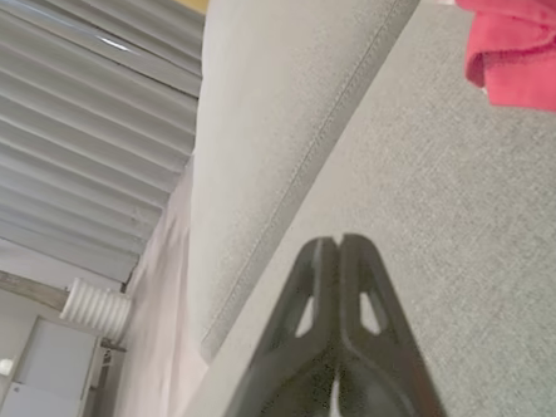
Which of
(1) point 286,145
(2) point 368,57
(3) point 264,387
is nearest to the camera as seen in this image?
(3) point 264,387

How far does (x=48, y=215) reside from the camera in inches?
164.21

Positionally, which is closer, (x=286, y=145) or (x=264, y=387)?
(x=264, y=387)

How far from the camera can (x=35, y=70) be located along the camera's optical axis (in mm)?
3783

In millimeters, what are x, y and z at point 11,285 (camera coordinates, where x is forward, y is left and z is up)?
(3683, 1516, -443)

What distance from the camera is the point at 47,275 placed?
4.007m

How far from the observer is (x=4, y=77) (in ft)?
12.434

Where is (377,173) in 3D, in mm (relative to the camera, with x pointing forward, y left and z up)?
(318, -52, 18)

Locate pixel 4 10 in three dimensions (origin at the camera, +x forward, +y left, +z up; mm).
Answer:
(3623, 1539, 1119)

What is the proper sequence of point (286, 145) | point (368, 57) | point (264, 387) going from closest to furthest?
point (264, 387) → point (368, 57) → point (286, 145)

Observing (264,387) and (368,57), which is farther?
(368,57)

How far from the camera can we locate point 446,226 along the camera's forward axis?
0.236 meters

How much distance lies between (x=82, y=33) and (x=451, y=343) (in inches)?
151.15

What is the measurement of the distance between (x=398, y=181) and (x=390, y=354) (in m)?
0.219

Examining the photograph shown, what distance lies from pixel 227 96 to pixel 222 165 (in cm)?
18.7

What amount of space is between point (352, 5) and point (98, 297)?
339.9 centimetres

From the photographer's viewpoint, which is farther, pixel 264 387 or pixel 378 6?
pixel 378 6

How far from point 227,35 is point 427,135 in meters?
1.088

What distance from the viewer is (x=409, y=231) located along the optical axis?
0.260 metres

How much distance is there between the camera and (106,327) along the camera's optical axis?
11.877 feet

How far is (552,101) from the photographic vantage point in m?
0.135

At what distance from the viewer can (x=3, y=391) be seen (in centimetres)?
287.7

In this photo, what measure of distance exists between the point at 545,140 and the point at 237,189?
54.1cm
